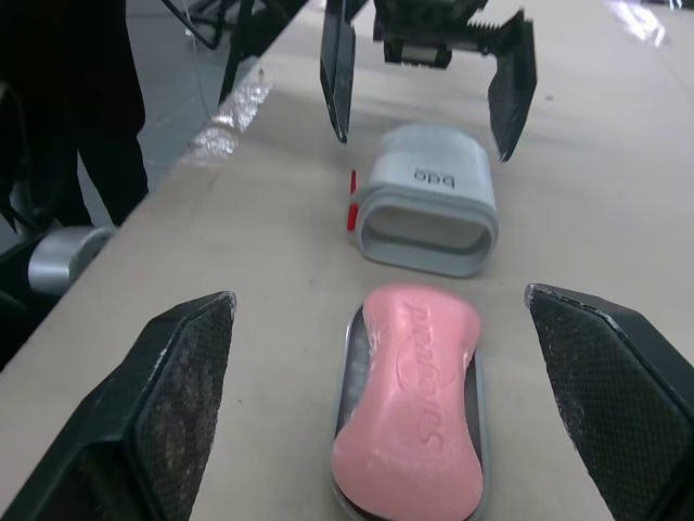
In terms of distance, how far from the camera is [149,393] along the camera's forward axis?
2.36 inches

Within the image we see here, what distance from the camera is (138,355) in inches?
2.60

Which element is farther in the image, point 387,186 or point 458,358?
point 387,186

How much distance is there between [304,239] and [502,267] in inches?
4.13

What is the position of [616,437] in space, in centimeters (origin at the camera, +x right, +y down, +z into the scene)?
(4.3, 2.9, 6.8)

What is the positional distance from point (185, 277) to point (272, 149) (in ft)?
0.36

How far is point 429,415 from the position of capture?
136 millimetres

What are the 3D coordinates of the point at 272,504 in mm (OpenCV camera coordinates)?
(-25, 78, 136)

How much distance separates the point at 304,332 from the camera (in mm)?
182

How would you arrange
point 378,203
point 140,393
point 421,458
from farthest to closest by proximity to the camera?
point 378,203 > point 421,458 > point 140,393

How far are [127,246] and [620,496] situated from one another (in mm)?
208

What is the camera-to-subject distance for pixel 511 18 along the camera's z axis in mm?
205

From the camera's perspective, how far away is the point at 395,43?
0.749 feet

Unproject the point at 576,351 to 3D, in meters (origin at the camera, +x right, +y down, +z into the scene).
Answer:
(0.043, 0.017, 0.080)

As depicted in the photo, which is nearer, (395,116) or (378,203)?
(378,203)

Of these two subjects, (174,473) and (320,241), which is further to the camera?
(320,241)

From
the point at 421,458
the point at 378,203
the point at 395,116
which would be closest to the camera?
the point at 421,458

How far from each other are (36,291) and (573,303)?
34.5cm

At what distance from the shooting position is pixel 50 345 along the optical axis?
6.51 inches

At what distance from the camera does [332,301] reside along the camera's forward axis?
0.639 ft

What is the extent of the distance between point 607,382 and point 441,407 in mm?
75

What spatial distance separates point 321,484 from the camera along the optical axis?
0.14 meters

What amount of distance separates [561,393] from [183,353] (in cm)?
7.4
